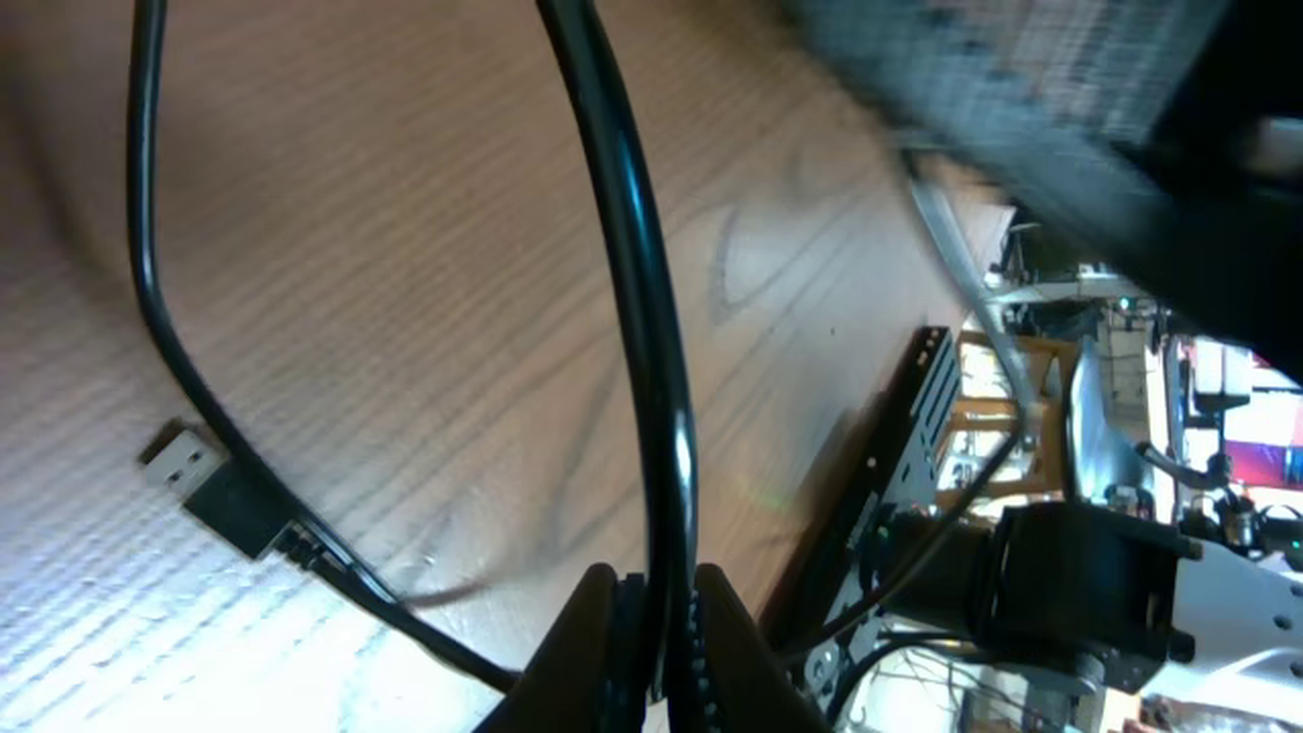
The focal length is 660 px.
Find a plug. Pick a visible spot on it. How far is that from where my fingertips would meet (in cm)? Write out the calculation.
Where the fingertips would meet: at (649, 601), depth ≈ 9.5 cm
Plug: at (241, 508), depth ≈ 16.6 cm
Forward = object depth − fingertip depth = 16.6 − 9.5 = 7.1 cm
Right of the fingertips ≈ -10.4 cm
Down from the fingertips ≈ 0.2 cm
Straight-line distance = √(forward² + right² + down²) = √(7.1² + (-10.4)² + 0.2²) = 12.6 cm
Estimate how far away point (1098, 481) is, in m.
1.703
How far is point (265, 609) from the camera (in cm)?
17.1
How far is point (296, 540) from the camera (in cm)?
17.6
